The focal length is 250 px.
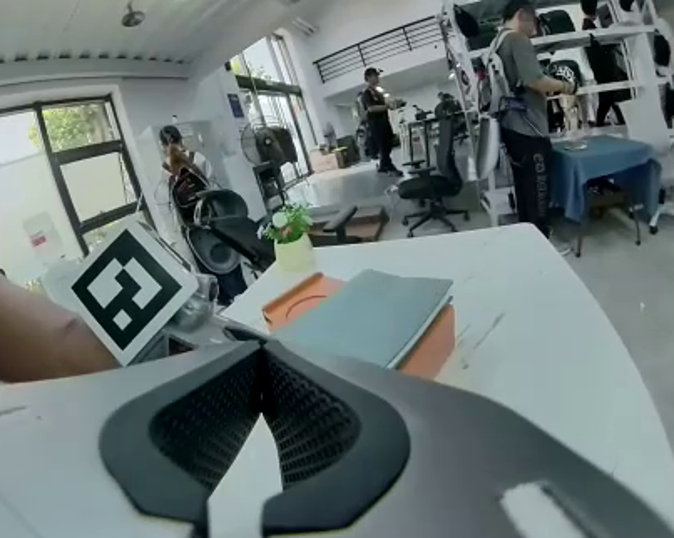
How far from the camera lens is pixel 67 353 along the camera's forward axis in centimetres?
10.5

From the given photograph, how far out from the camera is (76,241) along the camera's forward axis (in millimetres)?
1739

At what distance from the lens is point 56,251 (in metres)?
1.30

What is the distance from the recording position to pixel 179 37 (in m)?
1.80

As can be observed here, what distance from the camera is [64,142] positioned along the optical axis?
4.773 feet

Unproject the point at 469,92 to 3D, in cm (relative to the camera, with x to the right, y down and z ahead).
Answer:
(127.9, -148.4, 191.6)

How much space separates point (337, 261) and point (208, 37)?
3.55 metres

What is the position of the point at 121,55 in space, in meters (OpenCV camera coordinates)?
(-2.347, -2.413, 1.535)

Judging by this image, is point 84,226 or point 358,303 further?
point 84,226

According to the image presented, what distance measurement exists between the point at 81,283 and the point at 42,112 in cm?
335.9

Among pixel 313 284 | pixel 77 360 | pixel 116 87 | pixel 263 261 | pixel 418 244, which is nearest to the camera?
pixel 77 360

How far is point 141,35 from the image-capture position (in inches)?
55.63

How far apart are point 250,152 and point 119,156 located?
2112 millimetres

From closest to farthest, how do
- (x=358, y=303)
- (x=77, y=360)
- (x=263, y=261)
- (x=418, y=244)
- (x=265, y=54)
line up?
(x=77, y=360)
(x=358, y=303)
(x=418, y=244)
(x=263, y=261)
(x=265, y=54)

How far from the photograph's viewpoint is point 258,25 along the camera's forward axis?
201.0cm

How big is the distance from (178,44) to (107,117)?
132.1 cm

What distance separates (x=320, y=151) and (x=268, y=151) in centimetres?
203.7

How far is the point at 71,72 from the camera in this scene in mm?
1112

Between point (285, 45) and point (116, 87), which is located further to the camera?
point (285, 45)

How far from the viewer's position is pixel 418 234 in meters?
2.39

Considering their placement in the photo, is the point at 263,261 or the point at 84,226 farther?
the point at 84,226

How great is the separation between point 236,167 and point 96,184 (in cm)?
191.1

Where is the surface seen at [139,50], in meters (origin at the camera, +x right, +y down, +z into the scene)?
(-2.170, -2.523, 1.646)
